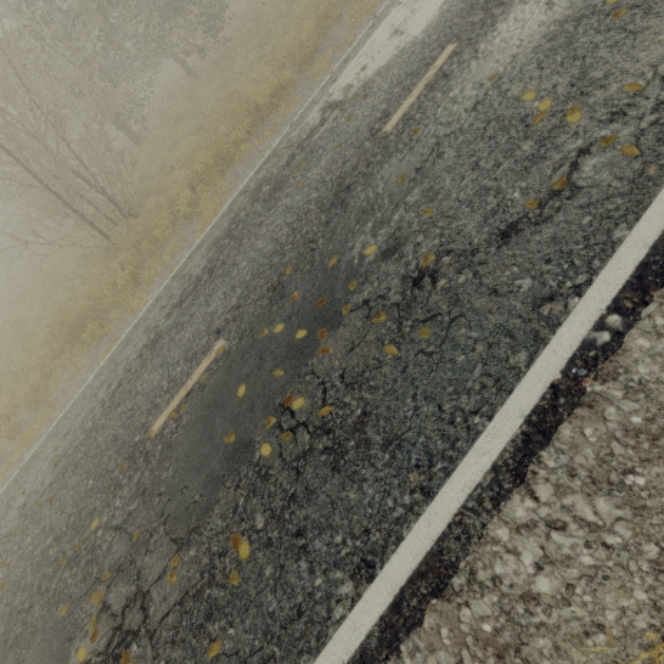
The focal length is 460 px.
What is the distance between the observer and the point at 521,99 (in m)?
4.91

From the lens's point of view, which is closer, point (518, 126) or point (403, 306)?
point (403, 306)

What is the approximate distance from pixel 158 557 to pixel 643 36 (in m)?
6.49

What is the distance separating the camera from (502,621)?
2.61 m

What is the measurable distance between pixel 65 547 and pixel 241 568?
316 centimetres

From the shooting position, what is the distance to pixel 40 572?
17.5 feet

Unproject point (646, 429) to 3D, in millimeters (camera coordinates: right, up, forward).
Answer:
(1797, -573, 2791)

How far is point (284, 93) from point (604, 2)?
7.39 meters

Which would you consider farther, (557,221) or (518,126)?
(518,126)

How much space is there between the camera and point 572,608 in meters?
2.49

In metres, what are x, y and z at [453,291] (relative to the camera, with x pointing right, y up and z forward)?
(1.01, 0.33, 4.01)

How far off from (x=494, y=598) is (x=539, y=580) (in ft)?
0.93

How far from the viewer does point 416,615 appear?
2.84 meters

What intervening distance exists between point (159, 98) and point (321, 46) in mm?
15329

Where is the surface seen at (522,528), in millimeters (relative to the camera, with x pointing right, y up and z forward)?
(1135, -1191, 2816)

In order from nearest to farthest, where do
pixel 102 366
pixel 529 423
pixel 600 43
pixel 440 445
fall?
1. pixel 529 423
2. pixel 440 445
3. pixel 600 43
4. pixel 102 366

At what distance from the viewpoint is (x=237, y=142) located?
11.1 meters

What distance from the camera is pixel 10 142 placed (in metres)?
11.2

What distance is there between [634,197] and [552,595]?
109 inches

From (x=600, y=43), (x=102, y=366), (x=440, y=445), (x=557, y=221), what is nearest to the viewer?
(x=440, y=445)

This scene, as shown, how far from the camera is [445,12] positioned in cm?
727

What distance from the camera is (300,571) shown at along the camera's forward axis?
10.9 ft
